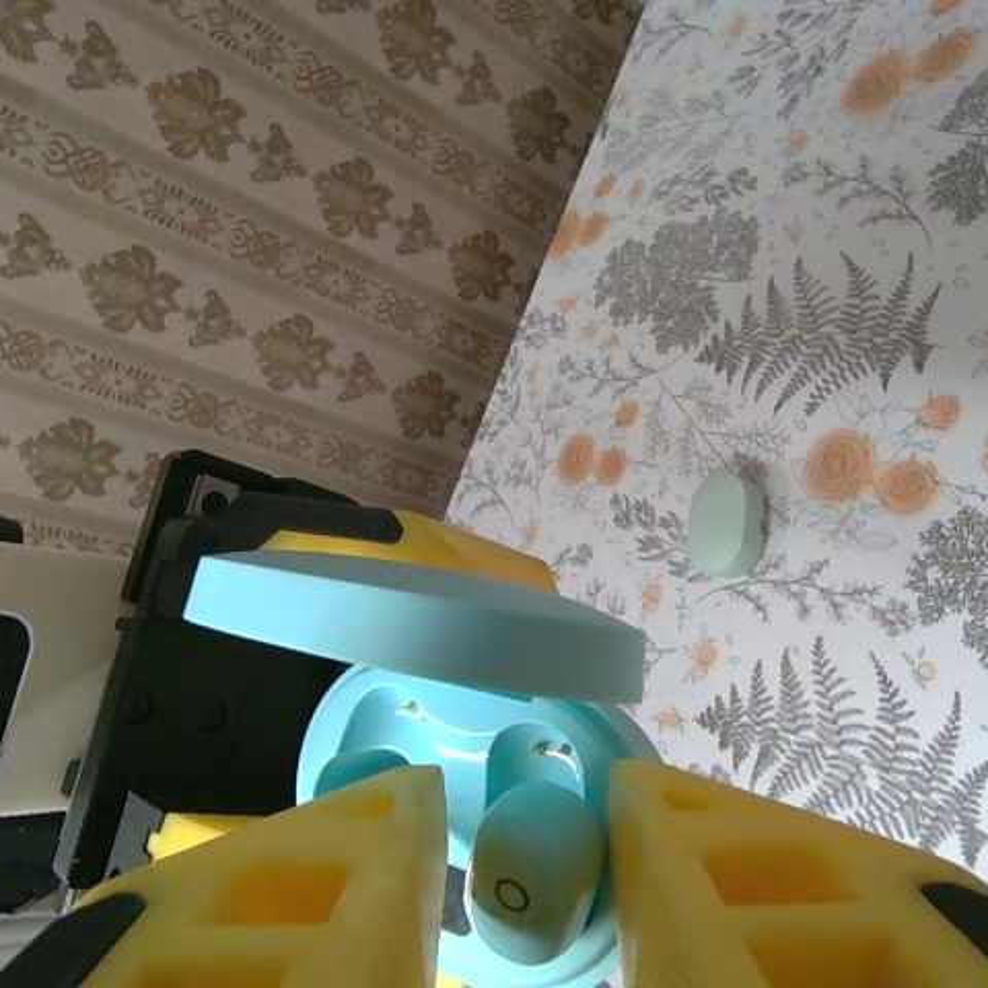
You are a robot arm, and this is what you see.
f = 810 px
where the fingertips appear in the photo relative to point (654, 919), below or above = Above
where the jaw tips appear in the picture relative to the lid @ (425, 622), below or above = Below
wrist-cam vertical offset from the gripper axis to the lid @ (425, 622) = 25 millimetres up
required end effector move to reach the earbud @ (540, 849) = 1 millimetre right / 1 millimetre down / 7 millimetres back
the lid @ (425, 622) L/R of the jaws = Left
